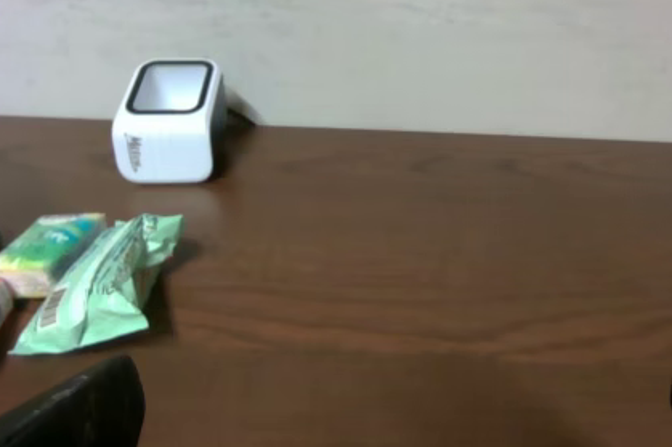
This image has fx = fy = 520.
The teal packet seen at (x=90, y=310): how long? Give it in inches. about 4.2 in
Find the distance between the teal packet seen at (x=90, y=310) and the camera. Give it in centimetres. about 29.8 cm
